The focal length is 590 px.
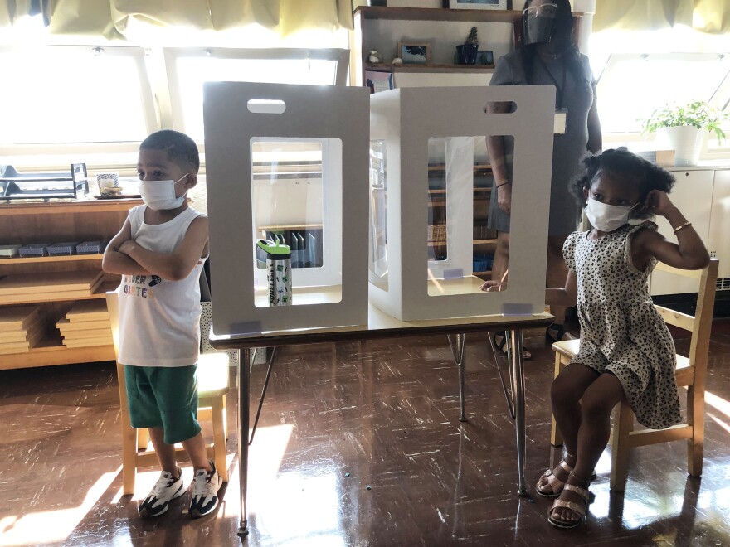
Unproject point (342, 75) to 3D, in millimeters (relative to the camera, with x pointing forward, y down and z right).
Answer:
(3139, -1060, -122)

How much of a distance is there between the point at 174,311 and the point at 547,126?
1086 mm

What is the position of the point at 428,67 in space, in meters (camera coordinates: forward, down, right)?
(3.33, -1.17, 0.36)

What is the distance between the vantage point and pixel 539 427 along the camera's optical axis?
7.28 ft

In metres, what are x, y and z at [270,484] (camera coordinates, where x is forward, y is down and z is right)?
(1.86, 0.67, -0.30)

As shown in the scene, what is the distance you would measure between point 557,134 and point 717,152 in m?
2.55

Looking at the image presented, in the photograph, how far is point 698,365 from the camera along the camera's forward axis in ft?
5.95

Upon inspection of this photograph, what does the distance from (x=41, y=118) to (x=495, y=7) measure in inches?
104

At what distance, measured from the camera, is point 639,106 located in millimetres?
4117

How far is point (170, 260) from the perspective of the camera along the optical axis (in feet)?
5.05

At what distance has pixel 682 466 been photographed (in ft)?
6.35

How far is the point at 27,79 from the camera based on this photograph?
316 centimetres

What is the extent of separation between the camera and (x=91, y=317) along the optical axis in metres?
2.76

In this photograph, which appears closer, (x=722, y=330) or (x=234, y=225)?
(x=234, y=225)

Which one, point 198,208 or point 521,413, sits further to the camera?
point 198,208

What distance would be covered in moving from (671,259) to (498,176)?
0.51 metres

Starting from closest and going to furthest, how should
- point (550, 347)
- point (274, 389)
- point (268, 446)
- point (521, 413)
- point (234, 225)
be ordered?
point (234, 225), point (521, 413), point (268, 446), point (274, 389), point (550, 347)

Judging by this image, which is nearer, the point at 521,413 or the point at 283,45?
the point at 521,413

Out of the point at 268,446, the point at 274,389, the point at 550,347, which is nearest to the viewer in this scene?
the point at 268,446

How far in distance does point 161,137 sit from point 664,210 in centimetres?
135

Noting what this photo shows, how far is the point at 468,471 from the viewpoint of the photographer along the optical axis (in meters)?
1.92

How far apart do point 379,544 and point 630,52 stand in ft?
11.5

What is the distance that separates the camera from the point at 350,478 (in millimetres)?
1888
